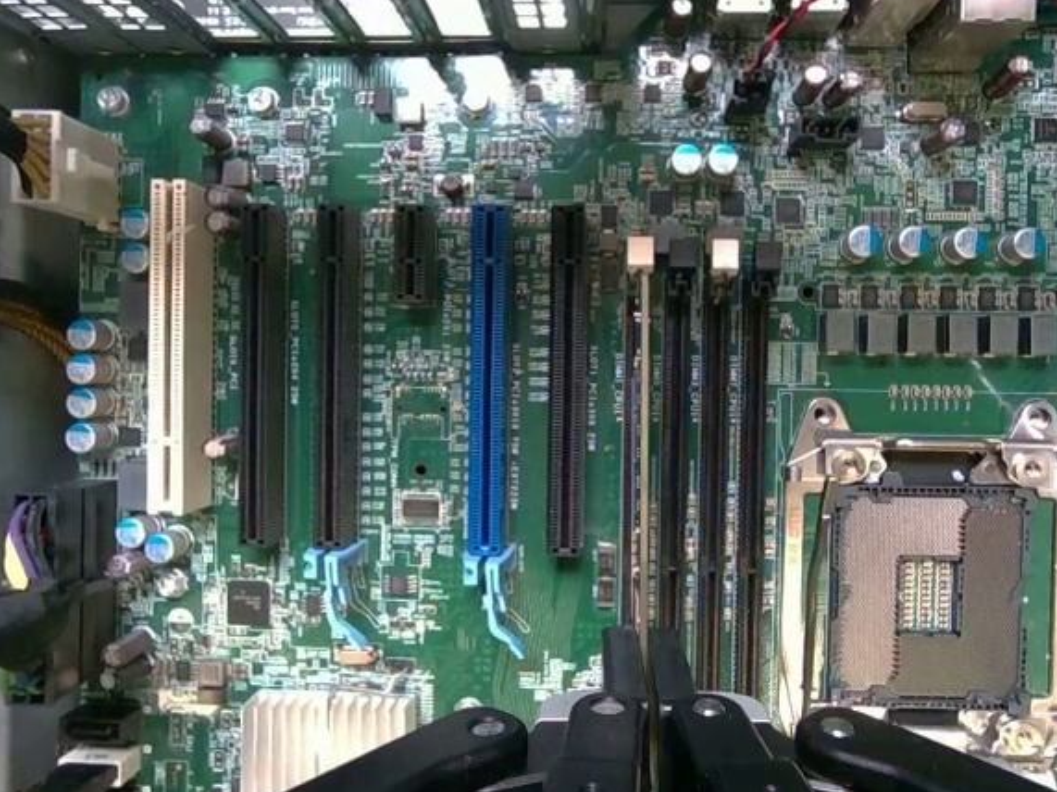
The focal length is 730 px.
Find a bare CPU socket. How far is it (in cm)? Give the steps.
Location: (928, 593)
Edge pixels: (925, 703), (931, 489)
Apparent size = √((931 - 925)² + (703 - 489)²) = 214 px
Physical size ≈ 5.7 cm
Distance = focal length · physical size / apparent size = 730 · 5.7 / 214 = 19.4 cm
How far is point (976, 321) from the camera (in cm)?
18.6
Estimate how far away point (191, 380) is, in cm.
18.9
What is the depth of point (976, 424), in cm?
19.2
